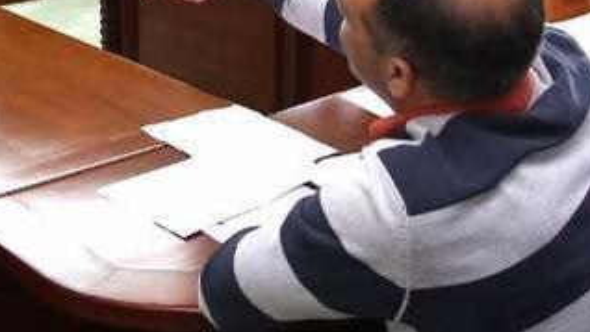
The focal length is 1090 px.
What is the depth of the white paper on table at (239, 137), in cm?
167.6
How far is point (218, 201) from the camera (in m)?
1.487
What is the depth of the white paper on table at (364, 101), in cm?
187.3
